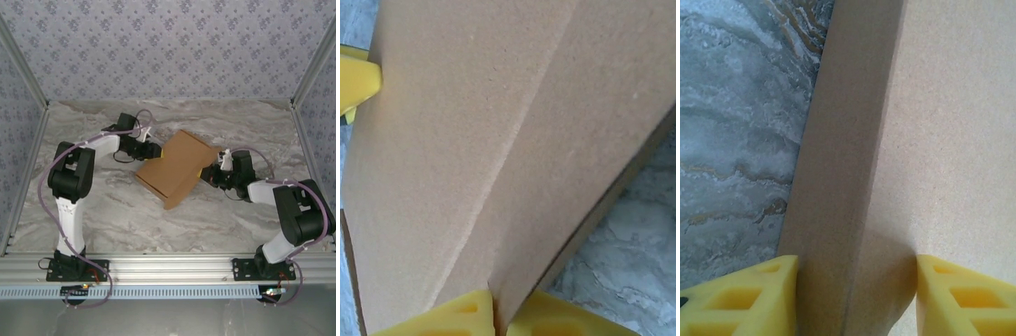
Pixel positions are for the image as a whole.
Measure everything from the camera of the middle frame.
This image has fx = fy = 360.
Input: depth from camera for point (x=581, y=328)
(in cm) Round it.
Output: Around 7 centimeters.
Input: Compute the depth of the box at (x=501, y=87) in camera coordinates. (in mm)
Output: About 114 millimeters.
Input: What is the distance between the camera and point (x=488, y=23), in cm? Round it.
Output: Roughly 12 centimeters from the viewpoint.
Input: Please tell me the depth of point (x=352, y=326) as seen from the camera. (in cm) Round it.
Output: Maybe 44 centimeters.
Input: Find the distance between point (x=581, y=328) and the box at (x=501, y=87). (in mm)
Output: They're about 74 millimeters apart.
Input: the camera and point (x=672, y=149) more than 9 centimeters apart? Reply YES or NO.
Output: YES
